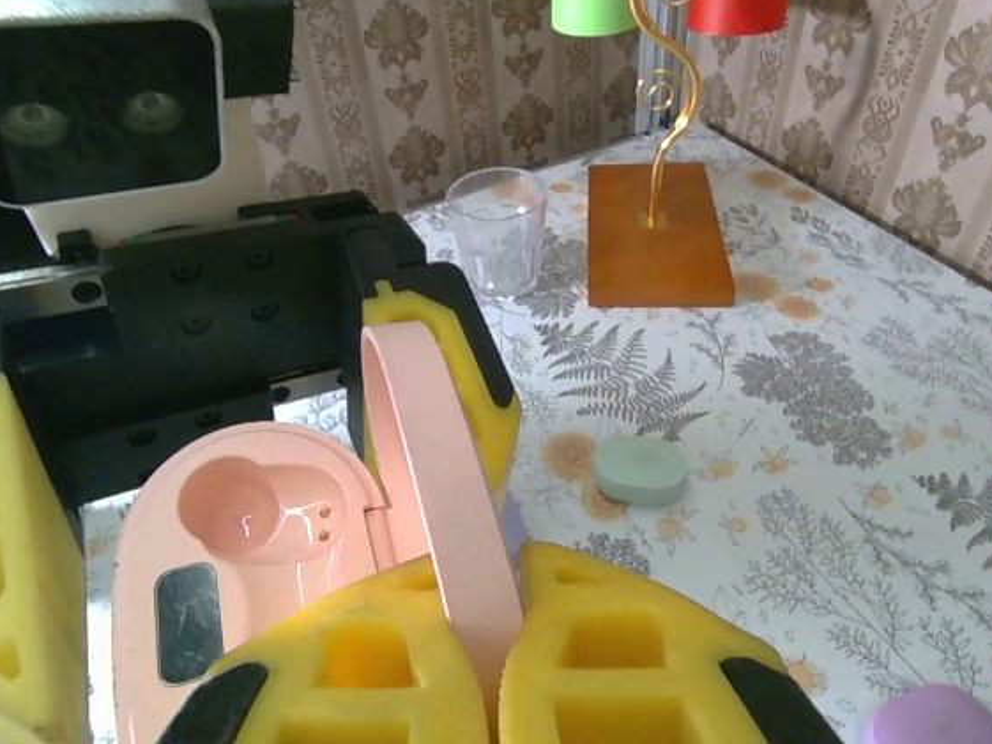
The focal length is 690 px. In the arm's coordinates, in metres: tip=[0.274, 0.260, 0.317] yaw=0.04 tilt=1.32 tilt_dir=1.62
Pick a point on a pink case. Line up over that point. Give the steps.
Pink case: at (271, 504)
Where the gripper would land: (491, 582)
Offset right in the image ≈ -0.039 m
Offset up in the image ≈ 0.024 m
Image right, in the arm's axes = (cos(yaw), sin(yaw)) = (cos(0.04), sin(0.04)) = (0.999, 0.040)
Image up, in the arm's axes = (-sin(yaw), cos(yaw)) = (-0.040, 0.999)
Move = offset right × image right + offset up × image up = -0.039 × (0.999, 0.040) + 0.024 × (-0.040, 0.999) = (-0.040, 0.022) m
New position = tip + move = (0.274, 0.260) + (-0.040, 0.022) = (0.234, 0.282) m
Length of the move = √((-0.040)² + 0.022²) = 0.046 m
Lined up before moving (within 0.02 m)? 0.046 ≥ 0.02, so no
